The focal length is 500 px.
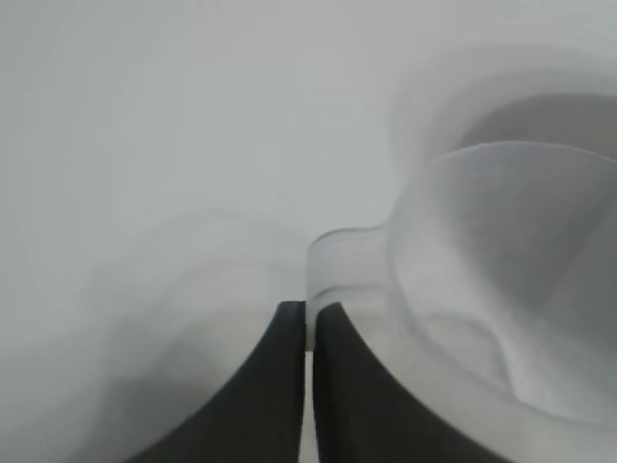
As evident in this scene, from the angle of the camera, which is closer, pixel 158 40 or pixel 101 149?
pixel 101 149

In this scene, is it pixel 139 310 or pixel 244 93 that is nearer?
pixel 139 310

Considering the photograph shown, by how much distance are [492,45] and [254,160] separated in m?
0.192

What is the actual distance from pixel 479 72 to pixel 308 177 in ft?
0.475

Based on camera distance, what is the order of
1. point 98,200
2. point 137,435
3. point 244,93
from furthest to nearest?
point 244,93 > point 98,200 > point 137,435

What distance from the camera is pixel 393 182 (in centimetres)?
22.4

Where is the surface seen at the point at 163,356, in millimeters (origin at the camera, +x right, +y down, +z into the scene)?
(-48, 44, 160)

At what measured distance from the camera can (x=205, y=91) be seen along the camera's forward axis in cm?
25.5

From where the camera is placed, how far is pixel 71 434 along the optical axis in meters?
0.143

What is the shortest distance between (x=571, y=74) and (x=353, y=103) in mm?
148

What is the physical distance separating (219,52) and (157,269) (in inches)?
5.90

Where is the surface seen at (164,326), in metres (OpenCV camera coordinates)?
(-0.050, 0.036, 0.167)

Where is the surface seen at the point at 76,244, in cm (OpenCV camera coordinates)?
(-8.7, 0.9, 18.4)

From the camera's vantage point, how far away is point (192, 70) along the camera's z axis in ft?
0.871

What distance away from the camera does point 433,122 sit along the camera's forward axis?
0.845ft

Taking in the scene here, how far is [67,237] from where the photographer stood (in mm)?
186

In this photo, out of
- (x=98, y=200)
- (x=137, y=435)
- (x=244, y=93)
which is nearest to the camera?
(x=137, y=435)

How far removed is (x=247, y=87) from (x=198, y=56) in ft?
0.127

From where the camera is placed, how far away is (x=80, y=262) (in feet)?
0.588

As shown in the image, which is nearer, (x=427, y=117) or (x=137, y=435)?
(x=137, y=435)

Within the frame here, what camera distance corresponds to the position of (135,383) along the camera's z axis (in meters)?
0.154

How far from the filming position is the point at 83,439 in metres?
0.142

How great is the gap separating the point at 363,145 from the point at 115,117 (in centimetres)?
11.7
